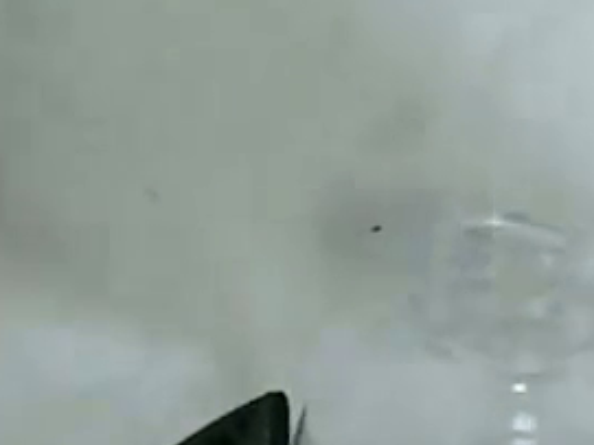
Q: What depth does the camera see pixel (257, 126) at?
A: Around 12.2 centimeters.
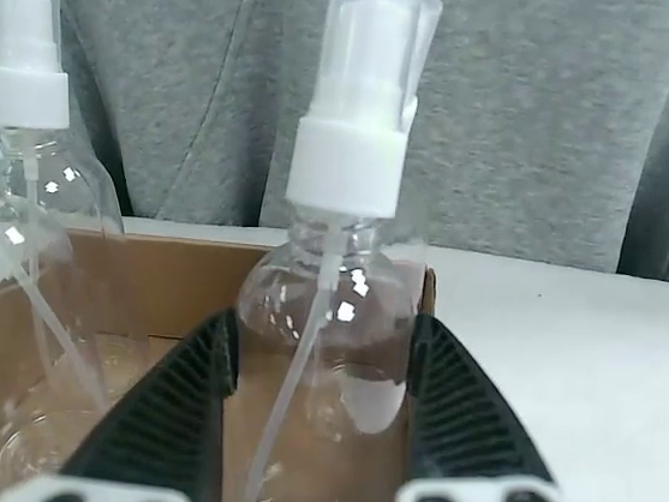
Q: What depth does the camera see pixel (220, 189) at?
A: Around 33.9 centimeters.
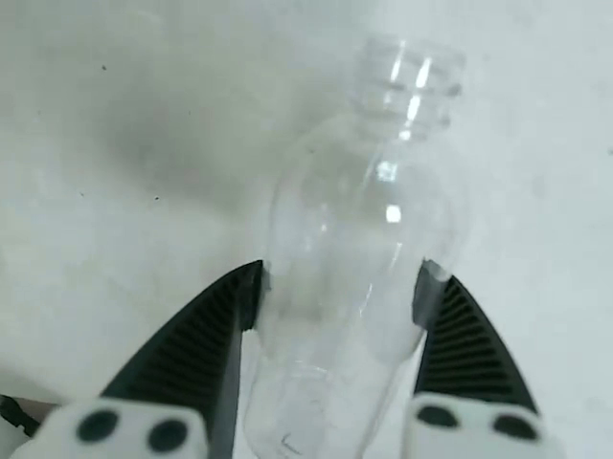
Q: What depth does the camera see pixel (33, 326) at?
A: Around 18.1 centimeters.
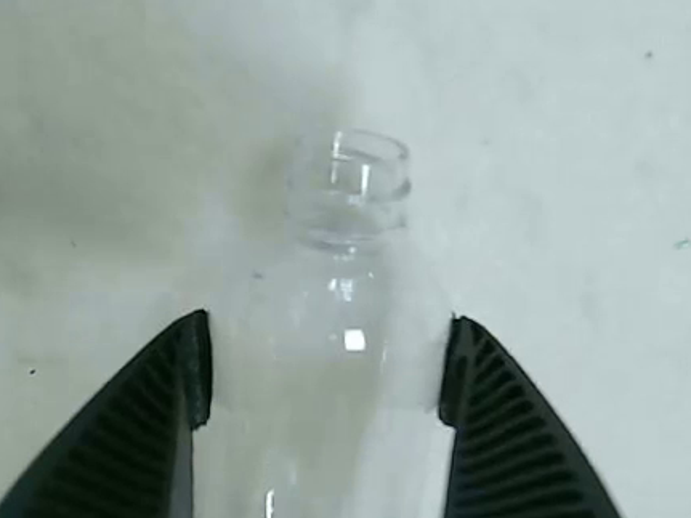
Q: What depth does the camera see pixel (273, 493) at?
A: Around 15.6 centimeters.
